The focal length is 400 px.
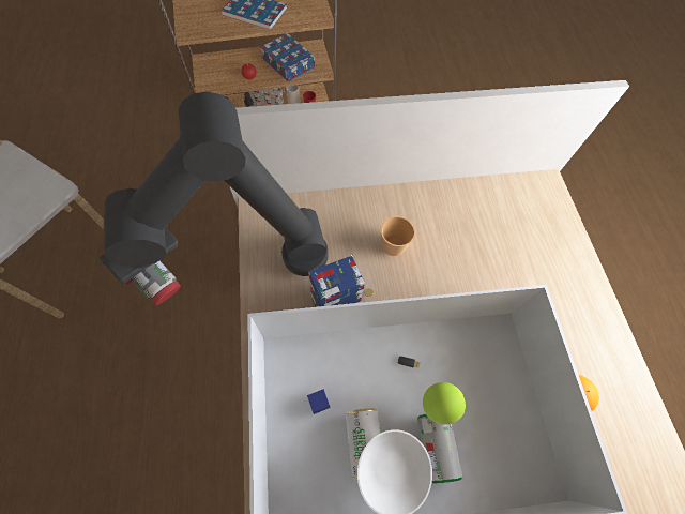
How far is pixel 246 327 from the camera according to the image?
93.8 cm

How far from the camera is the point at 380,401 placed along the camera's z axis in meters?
0.87

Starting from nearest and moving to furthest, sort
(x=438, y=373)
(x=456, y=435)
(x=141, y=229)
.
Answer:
(x=141, y=229) < (x=456, y=435) < (x=438, y=373)

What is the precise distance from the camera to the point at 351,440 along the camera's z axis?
0.79 meters

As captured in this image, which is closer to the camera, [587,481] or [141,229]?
[141,229]

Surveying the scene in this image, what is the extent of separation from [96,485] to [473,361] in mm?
1416

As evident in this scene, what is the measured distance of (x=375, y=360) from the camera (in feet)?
2.99

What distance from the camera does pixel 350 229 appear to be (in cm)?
106.0

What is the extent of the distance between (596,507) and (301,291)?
704 millimetres

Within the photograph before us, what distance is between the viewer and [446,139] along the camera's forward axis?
0.99 metres

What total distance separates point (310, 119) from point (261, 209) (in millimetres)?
262

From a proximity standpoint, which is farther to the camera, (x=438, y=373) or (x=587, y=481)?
(x=438, y=373)

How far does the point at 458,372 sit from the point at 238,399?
39.53 inches

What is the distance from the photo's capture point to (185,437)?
152.5 cm

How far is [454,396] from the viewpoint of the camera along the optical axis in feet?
2.45

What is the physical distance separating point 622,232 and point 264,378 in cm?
192.7

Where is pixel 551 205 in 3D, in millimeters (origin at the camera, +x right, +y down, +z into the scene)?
(576, -143, 1114)

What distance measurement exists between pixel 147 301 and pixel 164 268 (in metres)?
1.00

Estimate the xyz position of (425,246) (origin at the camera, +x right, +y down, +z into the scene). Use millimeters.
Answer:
(214, -26, 1045)

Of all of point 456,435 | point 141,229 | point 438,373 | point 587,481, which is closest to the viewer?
point 141,229

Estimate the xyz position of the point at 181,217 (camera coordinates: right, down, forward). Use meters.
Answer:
(-0.772, -0.187, 1.940)

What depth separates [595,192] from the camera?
208.2cm

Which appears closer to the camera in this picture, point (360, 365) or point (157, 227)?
point (157, 227)
